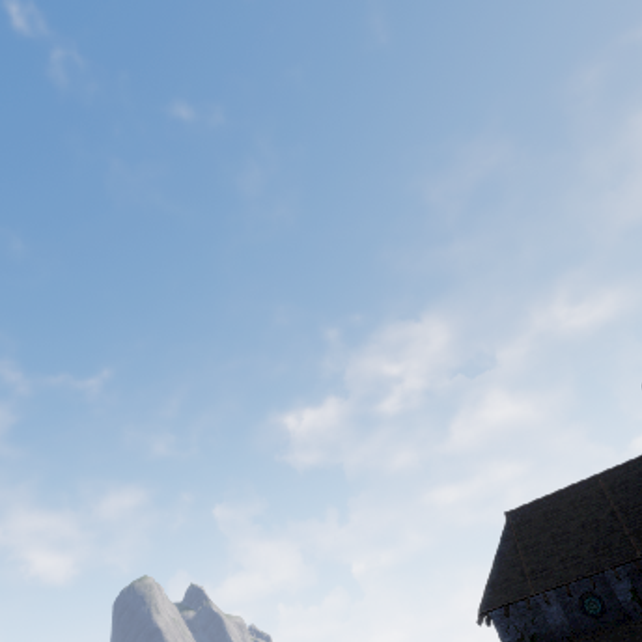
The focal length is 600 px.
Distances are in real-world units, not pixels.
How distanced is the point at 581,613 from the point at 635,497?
7.42 meters

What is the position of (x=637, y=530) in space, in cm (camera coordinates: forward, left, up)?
(3525, -1711, -1186)

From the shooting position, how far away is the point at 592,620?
112 feet

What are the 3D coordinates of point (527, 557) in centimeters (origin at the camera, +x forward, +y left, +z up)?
(3788, -1220, -1466)

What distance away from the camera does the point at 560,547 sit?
37.1 m

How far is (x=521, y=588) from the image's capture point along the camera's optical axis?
3632 cm

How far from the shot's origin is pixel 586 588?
34.9 metres

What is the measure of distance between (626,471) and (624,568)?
6.38 meters

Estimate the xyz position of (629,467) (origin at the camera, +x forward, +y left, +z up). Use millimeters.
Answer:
(38866, -18344, -9173)

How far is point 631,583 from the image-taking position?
111 ft

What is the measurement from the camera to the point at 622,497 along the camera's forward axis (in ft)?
123

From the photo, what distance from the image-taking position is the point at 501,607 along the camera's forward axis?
36.2m

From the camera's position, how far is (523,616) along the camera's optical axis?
1412 inches

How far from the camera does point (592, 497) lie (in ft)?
127
